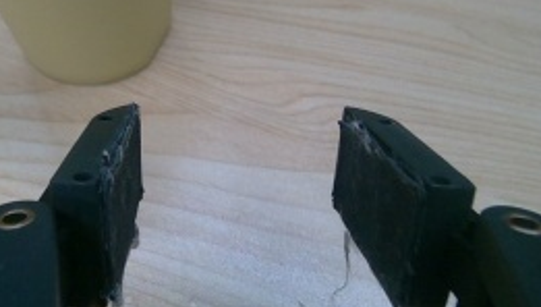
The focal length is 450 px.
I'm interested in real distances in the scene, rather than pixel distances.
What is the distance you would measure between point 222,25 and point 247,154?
0.078m

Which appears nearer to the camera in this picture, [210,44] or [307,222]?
[307,222]

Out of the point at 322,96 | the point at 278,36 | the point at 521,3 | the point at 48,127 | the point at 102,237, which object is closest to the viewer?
the point at 102,237

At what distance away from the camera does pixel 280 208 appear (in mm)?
163

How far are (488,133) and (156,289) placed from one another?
0.460 ft

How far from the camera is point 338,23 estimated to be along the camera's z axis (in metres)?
0.225

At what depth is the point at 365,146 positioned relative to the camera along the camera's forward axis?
95mm

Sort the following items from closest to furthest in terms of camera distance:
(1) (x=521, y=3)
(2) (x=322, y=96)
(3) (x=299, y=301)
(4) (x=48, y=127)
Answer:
(3) (x=299, y=301)
(4) (x=48, y=127)
(2) (x=322, y=96)
(1) (x=521, y=3)

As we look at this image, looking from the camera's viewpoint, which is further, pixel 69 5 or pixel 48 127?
pixel 48 127

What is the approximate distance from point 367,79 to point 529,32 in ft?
0.291

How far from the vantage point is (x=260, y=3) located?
23.1 centimetres

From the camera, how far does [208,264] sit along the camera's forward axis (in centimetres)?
14.8

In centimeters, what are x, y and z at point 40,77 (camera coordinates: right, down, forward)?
(-10.4, -3.4, 19.0)

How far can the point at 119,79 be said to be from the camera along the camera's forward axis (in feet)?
0.628

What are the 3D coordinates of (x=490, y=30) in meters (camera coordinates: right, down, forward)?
(0.104, -0.060, 0.230)

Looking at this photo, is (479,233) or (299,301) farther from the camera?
(299,301)

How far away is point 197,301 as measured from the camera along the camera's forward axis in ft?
0.463

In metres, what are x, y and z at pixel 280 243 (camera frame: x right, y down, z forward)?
(0.003, 0.030, 0.155)

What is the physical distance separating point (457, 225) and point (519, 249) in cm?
1.2

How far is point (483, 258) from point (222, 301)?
89mm

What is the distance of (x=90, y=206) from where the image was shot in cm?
6.9

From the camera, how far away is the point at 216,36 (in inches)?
8.42

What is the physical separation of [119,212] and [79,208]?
11mm
